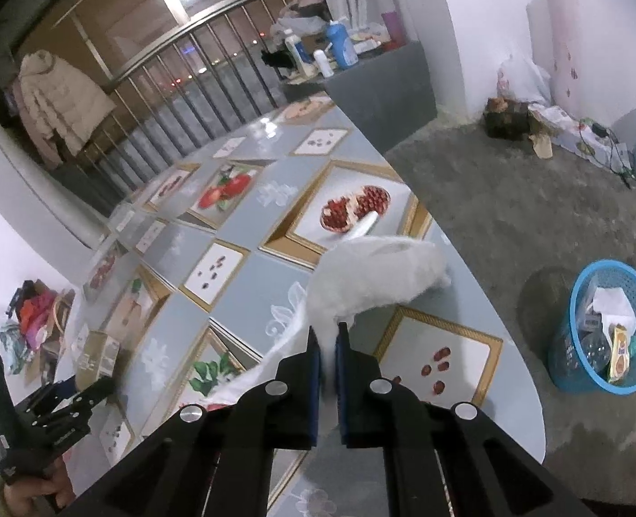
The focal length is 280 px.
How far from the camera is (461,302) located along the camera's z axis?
0.480 ft

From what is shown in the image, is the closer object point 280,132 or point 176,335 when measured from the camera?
point 176,335

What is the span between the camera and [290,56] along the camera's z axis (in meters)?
1.383

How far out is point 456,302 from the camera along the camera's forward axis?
14.7 centimetres

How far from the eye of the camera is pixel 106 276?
380 mm

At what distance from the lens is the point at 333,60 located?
0.805m

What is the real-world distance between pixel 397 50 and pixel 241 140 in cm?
84.8

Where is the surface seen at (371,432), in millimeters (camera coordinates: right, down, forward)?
(14, 46, 62)

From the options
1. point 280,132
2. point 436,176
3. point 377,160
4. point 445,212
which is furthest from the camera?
point 436,176

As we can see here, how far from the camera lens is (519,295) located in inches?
21.66

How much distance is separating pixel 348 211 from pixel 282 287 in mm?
85

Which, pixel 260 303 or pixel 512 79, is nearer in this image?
pixel 260 303

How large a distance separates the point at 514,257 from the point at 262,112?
221.0 centimetres

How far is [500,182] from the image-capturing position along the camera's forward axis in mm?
775

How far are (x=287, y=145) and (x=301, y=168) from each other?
0.264ft

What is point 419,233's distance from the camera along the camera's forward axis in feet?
0.625

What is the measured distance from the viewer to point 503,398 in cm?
10.3

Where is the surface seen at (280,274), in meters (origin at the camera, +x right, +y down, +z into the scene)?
(-0.030, 0.012, 0.219)

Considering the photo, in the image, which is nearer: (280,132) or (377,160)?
(377,160)

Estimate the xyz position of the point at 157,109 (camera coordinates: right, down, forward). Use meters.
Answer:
(-1.344, -1.253, 1.773)

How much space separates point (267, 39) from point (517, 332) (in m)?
2.416

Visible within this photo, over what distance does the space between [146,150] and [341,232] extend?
2506 mm

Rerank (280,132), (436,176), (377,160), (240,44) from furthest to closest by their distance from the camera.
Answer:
(240,44), (436,176), (280,132), (377,160)
